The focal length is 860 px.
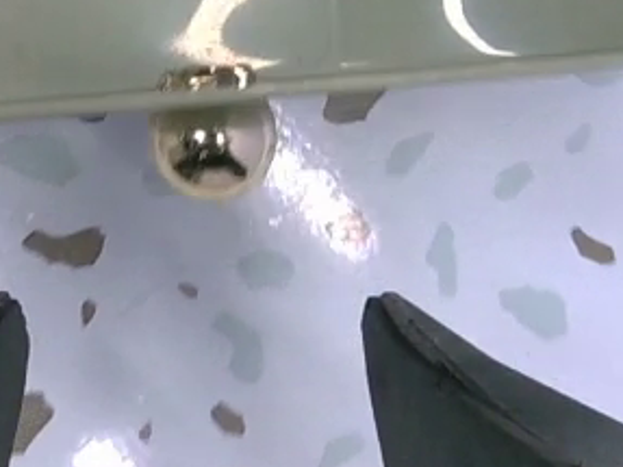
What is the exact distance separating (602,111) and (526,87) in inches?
0.85

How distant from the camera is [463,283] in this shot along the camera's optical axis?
0.23 m

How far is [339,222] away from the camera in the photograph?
8.59 inches

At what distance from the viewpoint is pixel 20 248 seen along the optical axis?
20.2cm

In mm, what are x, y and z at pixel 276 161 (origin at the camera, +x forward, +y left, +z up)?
(212, 9, 18)

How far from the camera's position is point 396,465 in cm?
13.2

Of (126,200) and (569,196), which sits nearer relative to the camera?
(126,200)

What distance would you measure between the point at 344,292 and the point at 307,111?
0.153ft

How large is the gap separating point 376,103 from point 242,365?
7.4 centimetres

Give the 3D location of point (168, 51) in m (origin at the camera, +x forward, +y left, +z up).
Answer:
(0.193, 0.033, 0.042)

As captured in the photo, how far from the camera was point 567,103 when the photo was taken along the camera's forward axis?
0.23 metres

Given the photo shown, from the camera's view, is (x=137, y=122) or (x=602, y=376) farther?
(x=602, y=376)

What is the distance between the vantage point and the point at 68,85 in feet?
0.60

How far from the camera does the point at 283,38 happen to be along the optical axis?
199 mm

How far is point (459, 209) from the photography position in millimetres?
225

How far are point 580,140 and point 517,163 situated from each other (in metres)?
0.02

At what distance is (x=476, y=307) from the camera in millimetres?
230

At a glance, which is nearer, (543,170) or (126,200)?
(126,200)

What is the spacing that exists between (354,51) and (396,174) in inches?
1.39

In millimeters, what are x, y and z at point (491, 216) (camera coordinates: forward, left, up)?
(227, -45, 5)

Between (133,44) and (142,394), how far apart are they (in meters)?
0.09
